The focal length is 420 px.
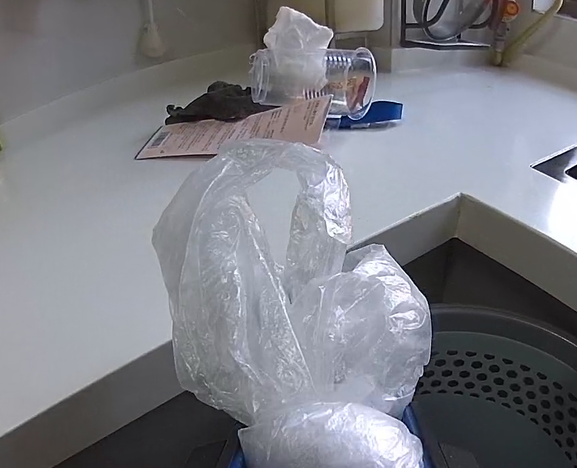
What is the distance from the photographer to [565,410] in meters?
0.23

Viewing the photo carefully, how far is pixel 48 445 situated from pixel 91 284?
9.3 centimetres

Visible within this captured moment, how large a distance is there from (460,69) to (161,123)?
1.672ft

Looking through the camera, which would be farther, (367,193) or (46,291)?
(367,193)

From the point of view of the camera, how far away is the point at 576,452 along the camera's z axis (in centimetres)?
22.3

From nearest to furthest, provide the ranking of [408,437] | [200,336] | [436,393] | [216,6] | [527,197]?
1. [408,437]
2. [200,336]
3. [527,197]
4. [436,393]
5. [216,6]

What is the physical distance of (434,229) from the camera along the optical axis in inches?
10.44

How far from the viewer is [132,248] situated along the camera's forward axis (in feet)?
0.80

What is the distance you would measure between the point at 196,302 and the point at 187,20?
69.3cm

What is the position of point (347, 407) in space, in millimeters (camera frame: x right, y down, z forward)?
(13, 39, 88)

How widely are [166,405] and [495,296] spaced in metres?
0.25

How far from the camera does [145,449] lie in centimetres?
19.6

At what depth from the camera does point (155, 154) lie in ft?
1.21

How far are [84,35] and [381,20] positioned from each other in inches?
17.97

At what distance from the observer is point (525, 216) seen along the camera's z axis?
0.24 metres

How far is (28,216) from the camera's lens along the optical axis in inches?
12.15

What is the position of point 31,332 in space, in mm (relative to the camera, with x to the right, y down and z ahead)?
(-140, 46, 189)

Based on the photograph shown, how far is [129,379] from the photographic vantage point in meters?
0.17

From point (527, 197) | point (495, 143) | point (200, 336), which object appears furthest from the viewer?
point (495, 143)

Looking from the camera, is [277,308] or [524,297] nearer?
[277,308]

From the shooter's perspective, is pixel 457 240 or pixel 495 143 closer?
pixel 457 240

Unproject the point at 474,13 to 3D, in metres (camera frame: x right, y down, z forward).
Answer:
(0.306, -0.402, 0.605)

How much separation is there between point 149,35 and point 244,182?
24.98 inches
